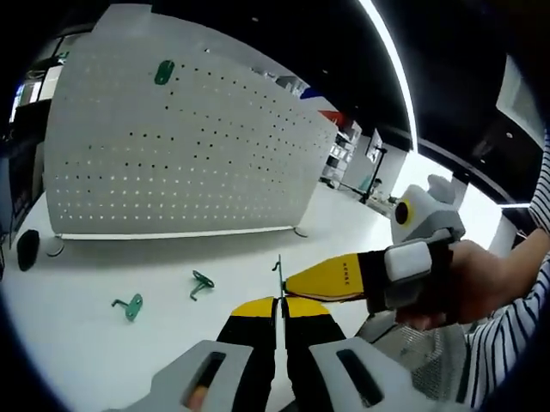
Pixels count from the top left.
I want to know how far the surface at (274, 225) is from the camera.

550 millimeters

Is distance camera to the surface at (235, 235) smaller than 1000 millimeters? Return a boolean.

true

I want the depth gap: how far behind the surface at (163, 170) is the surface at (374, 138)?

1463 millimeters

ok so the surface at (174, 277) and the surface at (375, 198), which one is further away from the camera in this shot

the surface at (375, 198)

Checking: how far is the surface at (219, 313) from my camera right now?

233 millimeters

